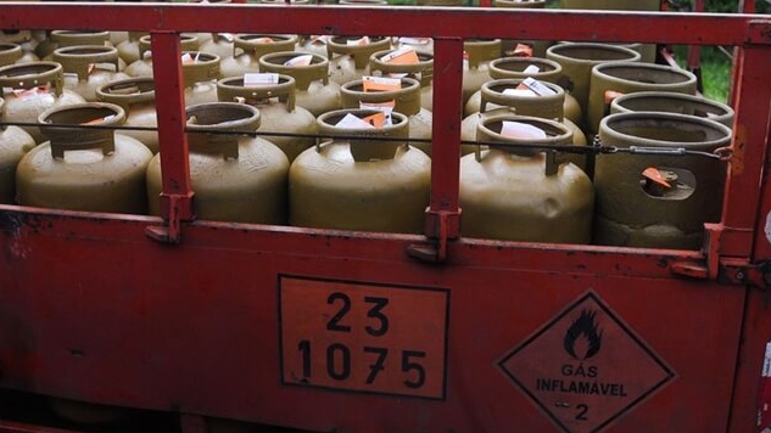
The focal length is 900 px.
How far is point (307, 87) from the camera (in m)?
4.008
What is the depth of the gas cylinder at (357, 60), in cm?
443.8
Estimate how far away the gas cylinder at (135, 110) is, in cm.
377.0
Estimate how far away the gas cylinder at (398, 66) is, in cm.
400.0
